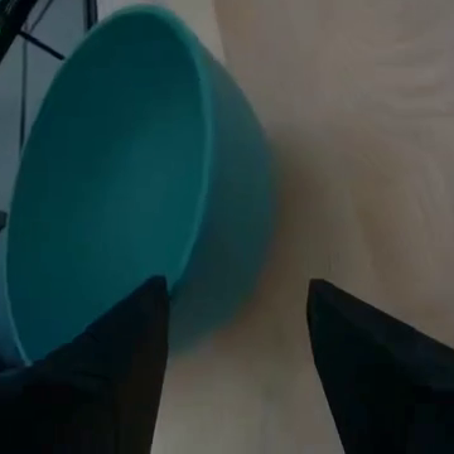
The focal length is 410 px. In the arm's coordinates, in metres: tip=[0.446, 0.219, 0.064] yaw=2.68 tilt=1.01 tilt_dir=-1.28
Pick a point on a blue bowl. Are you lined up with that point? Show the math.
Blue bowl: pixel (140, 206)
Spot straight below the gripper: (356, 314)
Gap right in the picture ≈ -0.096 m
Gap up in the picture ≈ 0.061 m
Picture right, in the arm's axes = (cos(yaw), sin(yaw)) = (cos(2.68), sin(2.68)) = (-0.895, 0.445)
Picture up, in the arm's axes = (-sin(yaw), cos(yaw)) = (-0.445, -0.895)
Move = gap right × picture right + gap up × picture up = -0.096 × (-0.895, 0.445) + 0.061 × (-0.445, -0.895) = (0.059, -0.097) m
Goal = tip + move = (0.446, 0.219) + (0.059, -0.097) = (0.505, 0.122) m
Distance to move = √(0.059² + (-0.097)²) = 0.114 m
Lined up (within 0.02 m)? 0.114 ≥ 0.02, so no
